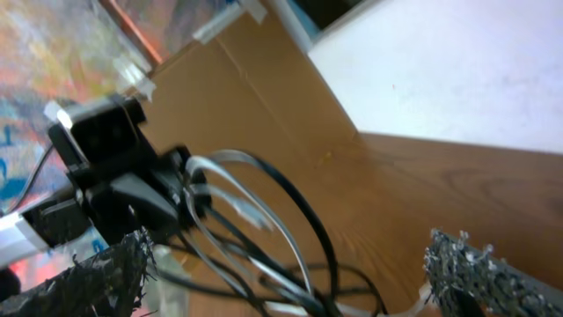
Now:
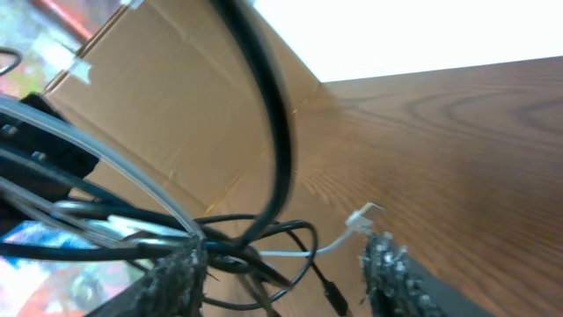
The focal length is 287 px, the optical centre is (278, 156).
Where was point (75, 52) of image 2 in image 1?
[146, 73]
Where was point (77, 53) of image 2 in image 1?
[148, 74]
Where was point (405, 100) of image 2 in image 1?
[442, 168]
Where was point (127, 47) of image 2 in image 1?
[190, 75]
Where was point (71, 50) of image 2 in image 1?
[143, 71]
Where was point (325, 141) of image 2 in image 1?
[357, 191]
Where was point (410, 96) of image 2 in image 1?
[447, 165]
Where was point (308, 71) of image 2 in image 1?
[347, 120]
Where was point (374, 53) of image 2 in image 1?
[416, 117]
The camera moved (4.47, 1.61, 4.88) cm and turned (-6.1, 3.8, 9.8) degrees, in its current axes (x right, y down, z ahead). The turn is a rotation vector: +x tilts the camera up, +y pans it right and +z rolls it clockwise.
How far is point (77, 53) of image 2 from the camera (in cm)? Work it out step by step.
Match in image 1: (148, 74)
Lens distortion: small
Without the rotation = (148, 74) rotated by (6.1, -3.8, -9.8) degrees = (104, 63)
Disparity in x = 104 - 77 = 27 px
Pixels from centre = 104 - 278 = -174 px
Depth = (focal length * move right - pixels from centre * move ahead) / disparity = (287 * 4.47 - (-174) * 4.88) / 27 = (1282.89 - (-849.12)) / 27 = 2132.01 / 27 = 79.0 cm
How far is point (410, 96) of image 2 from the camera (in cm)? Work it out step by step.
Match in image 1: (447, 165)
Lens distortion: small
Without the rotation = (447, 165) rotated by (6.1, -3.8, -9.8) degrees = (420, 108)
Disparity in y = 108 - 96 = 12 px
Pixels from centre = 108 - 156 = -48 px
Depth = (focal length * move down - pixels from centre * move ahead) / disparity = (287 * 1.61 - (-48) * 4.88) / 12 = (462.07 - (-234.24)) / 12 = 696.31 / 12 = 58.0 cm
